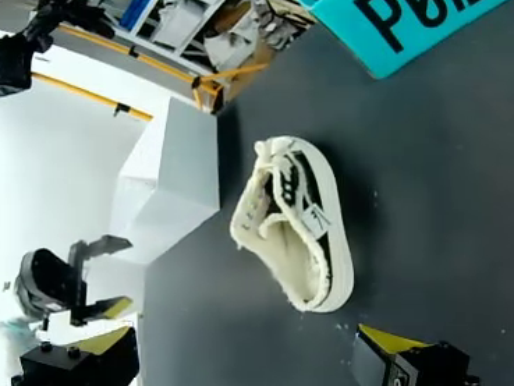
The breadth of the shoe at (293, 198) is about 13.5 cm.
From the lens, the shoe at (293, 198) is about 32.6 cm away.
